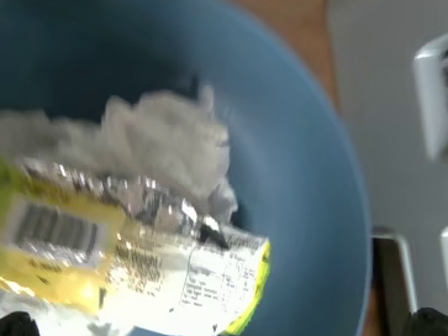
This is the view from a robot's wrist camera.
Range to the wrapper located at [106, 257] (cm)? About 14.0 cm
From the fingertips, how far forward (along the gripper axis) is the dark blue bowl located at [321, 251] (cm)? About 8.9 cm
Should the end effector go left or right so it's aligned with the dark blue bowl located at [321, 251]? Right
distance left right from fingers to the wrapper located at [106, 257] (cm)? 3.8 cm left
